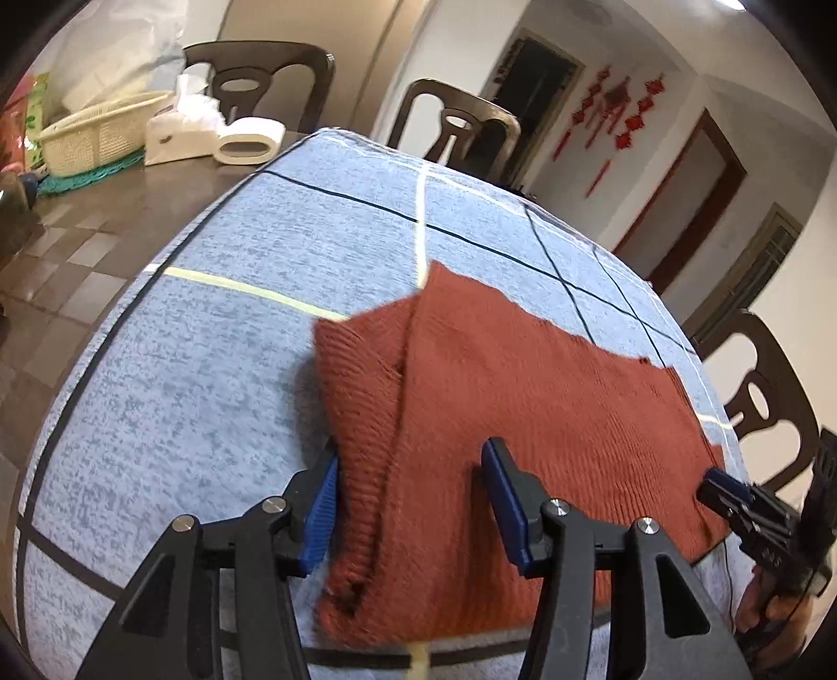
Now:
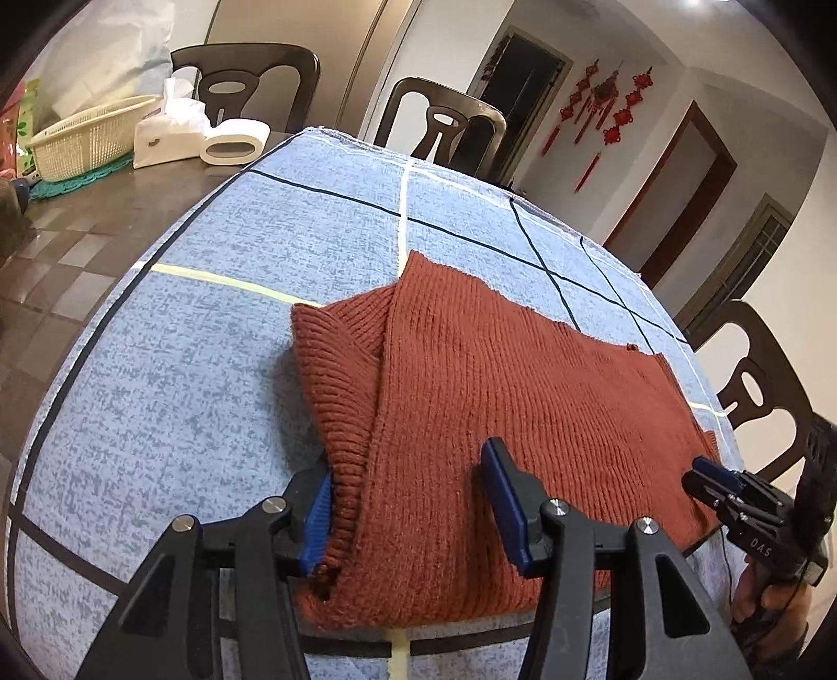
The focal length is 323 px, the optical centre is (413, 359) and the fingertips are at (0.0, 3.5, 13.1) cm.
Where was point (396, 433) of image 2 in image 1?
[418, 453]
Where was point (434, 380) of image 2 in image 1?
[456, 398]
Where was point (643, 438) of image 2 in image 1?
[654, 452]
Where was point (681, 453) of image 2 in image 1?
[690, 467]
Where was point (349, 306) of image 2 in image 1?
[371, 319]
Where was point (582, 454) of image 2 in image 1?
[597, 469]
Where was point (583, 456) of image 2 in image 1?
[598, 472]
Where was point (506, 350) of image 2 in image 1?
[524, 365]
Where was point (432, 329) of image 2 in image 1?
[453, 344]
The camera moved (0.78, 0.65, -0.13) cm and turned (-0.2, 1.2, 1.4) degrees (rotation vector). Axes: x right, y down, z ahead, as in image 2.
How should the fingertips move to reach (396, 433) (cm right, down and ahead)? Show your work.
In image 1: (418, 453)
Lens distortion: too large to triangulate
Depth ≈ 11.5 cm
Right of the camera = (x − centre x) × depth ÷ focal length = (396 − 413) × 11.5 ÷ 323 = -0.6 cm
Down from the camera = (y − centre y) × depth ÷ focal length = (433 − 359) × 11.5 ÷ 323 = 2.6 cm
Offset = (right, down, depth) − fingertips = (-0.6, 2.6, 11.5) − (0.0, 3.5, 13.1) = (-0.6, -0.9, -1.6) cm
If I closed now, would that point be between the fingertips? maybe
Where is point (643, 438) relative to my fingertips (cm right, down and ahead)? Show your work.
In image 1: (654, 452)
Lens distortion: too large to triangulate
Depth ≈ 17.3 cm
Right of the camera ≈ 15.6 cm
Down from the camera ≈ 5.3 cm
Offset = (right, down, depth) − fingertips = (15.6, 5.3, 17.3) − (0.0, 3.5, 13.1) = (15.6, 1.8, 4.2) cm
If I closed now, would that point be between the fingertips? no
